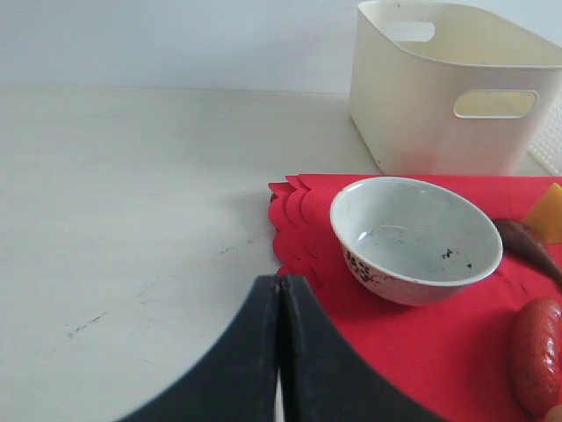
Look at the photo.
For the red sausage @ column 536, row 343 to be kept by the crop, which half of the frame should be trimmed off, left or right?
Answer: left
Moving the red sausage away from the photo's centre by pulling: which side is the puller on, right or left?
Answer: right
